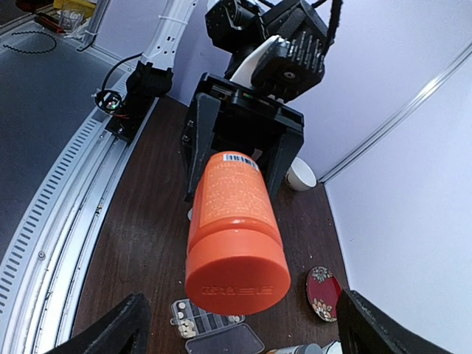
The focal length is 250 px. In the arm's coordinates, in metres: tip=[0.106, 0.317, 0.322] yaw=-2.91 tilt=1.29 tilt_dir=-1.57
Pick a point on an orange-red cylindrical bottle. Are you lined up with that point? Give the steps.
Orange-red cylindrical bottle: pixel (237, 274)
Where the gripper would land, going straight down: (110, 341)
Error right in the picture ≈ -0.001 m
Error up in the picture ≈ 0.017 m
Picture right, in the arm's axes = (cos(yaw), sin(yaw)) = (cos(-2.91), sin(-2.91)) = (-0.973, -0.230)
Picture up, in the arm's axes = (-sin(yaw), cos(yaw)) = (0.230, -0.973)
Move = error right * picture right + error up * picture up = -0.001 * (-0.973, -0.230) + 0.017 * (0.230, -0.973) = (0.005, -0.016) m
Target = tip + move = (0.106, 0.317) + (0.005, -0.016) = (0.111, 0.301) m
Length of the move = sqrt(0.005^2 + (-0.016)^2) = 0.017 m
Lined up (within 0.02 m)? 0.017 < 0.02, so yes
